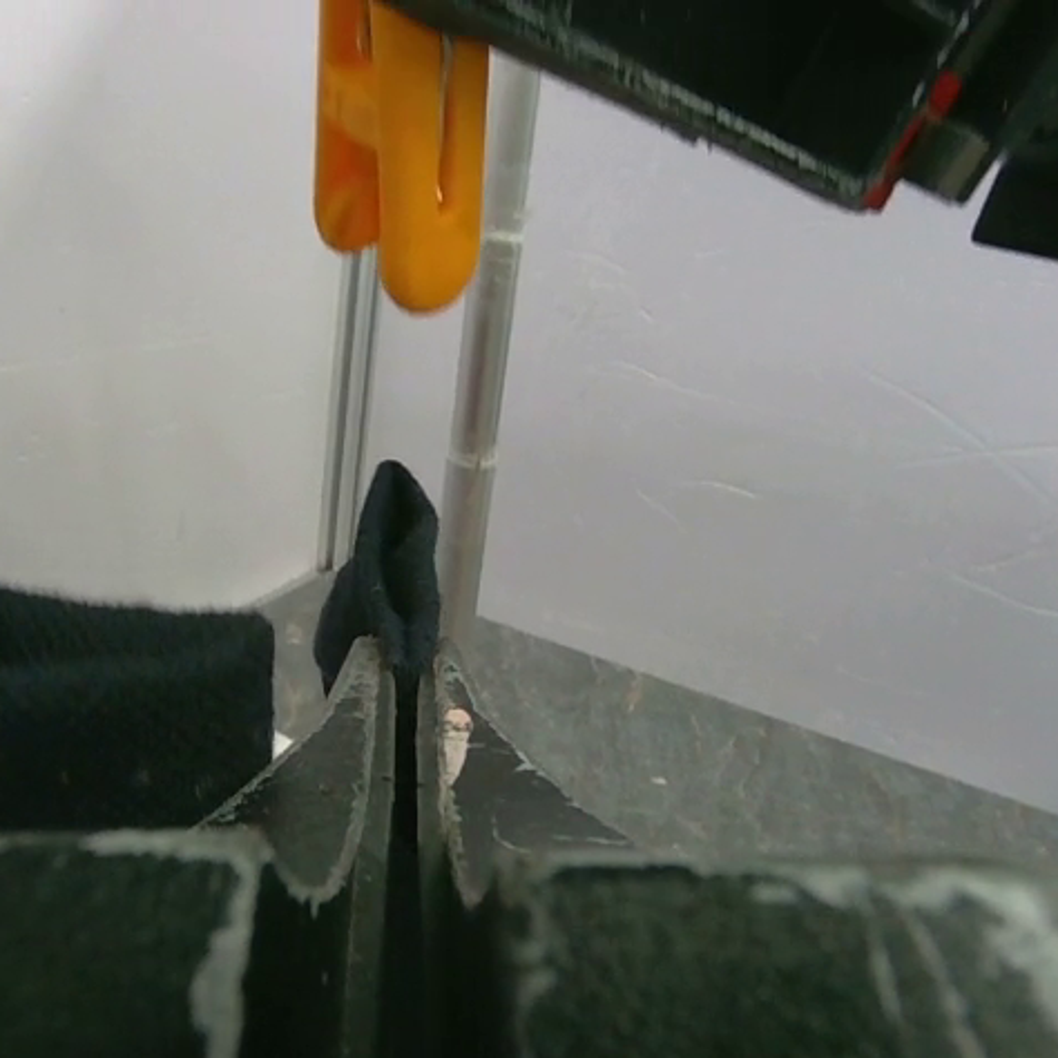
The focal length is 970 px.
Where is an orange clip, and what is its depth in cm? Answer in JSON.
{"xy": [398, 77], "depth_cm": 10.9}
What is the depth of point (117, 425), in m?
0.692
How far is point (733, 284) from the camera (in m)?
0.744
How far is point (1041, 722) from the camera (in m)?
0.717
